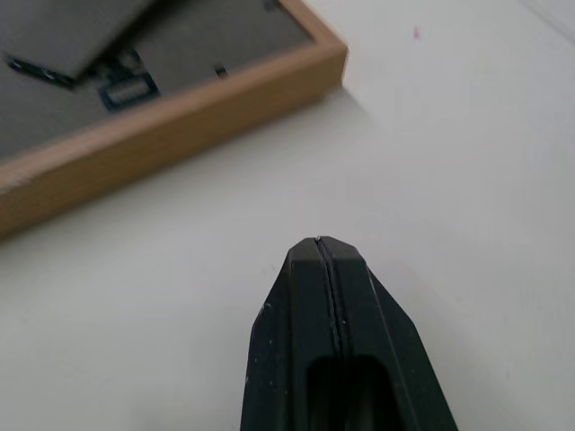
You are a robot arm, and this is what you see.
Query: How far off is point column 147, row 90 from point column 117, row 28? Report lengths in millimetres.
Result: 36 millimetres
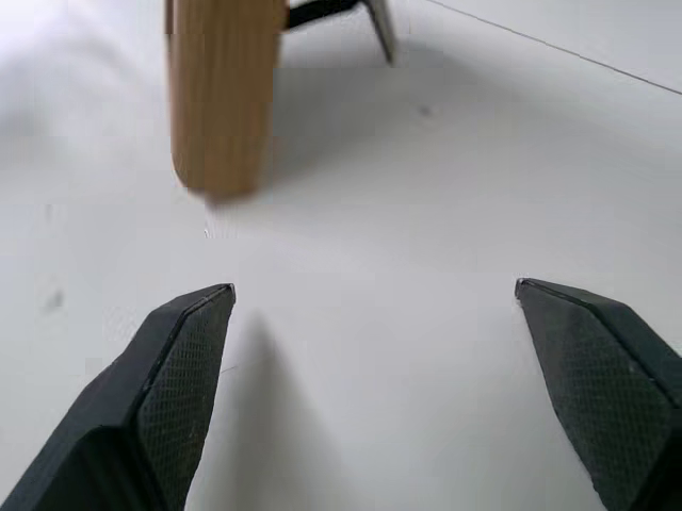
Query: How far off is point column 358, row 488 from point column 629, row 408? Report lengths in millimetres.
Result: 54 millimetres
